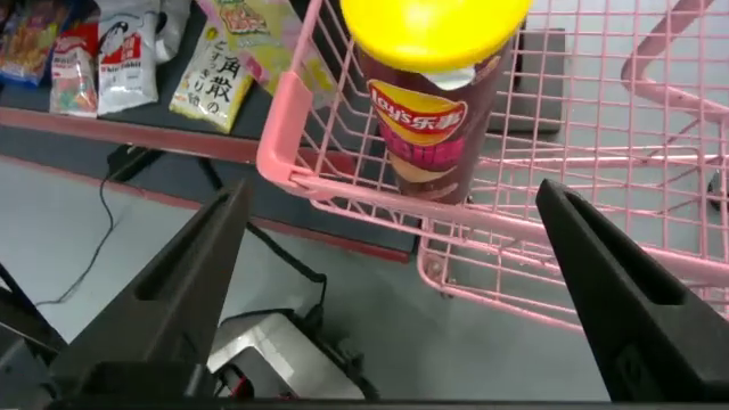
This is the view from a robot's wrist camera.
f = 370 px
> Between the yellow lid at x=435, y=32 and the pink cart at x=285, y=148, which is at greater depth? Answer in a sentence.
The pink cart is further.
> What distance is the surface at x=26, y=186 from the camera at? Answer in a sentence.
Its depth is about 149.9 cm.
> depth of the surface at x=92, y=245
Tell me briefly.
Close to 130.6 cm.
